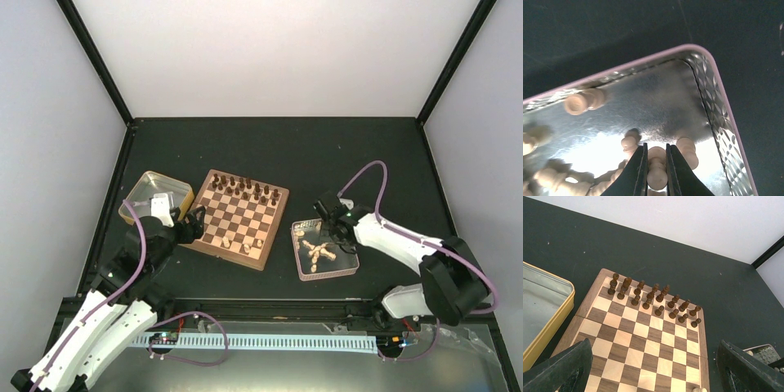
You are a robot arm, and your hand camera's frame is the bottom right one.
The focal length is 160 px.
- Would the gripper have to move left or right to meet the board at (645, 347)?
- Left.
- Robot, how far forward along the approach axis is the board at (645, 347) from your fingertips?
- 6.4 in.
